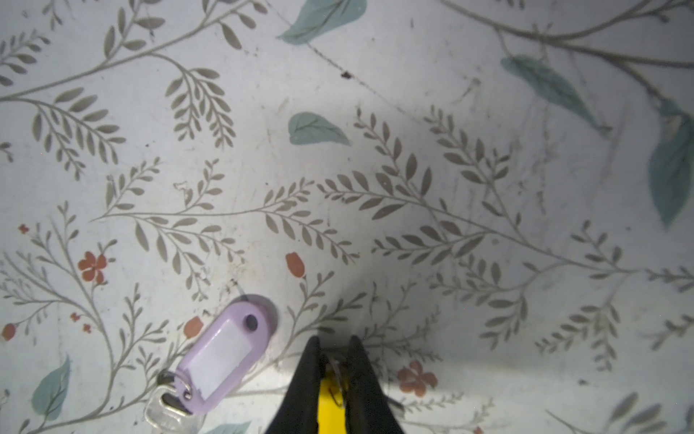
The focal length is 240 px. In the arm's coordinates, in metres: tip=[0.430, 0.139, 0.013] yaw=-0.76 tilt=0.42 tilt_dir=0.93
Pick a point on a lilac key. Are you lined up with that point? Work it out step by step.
Lilac key: at (230, 347)
Spot straight below the gripper: (338, 349)
Offset right in the image ≈ -0.042 m
Offset up in the image ≈ 0.002 m
Image right, in the arm's axes = (cos(yaw), sin(yaw)) = (cos(-0.76), sin(-0.76)) = (0.725, -0.689)
Image up, in the arm's axes = (-sin(yaw), cos(yaw)) = (0.689, 0.725)
Move = offset right · image right + offset up · image up = -0.042 · (0.725, -0.689) + 0.002 · (0.689, 0.725) = (-0.029, 0.030) m
Goal = tip + move = (0.430, 0.139) + (-0.029, 0.030) = (0.401, 0.169) m
Length of the move = √((-0.029)² + 0.030²) = 0.042 m
Lined up (within 0.02 m)? 0.042 ≥ 0.02, so no
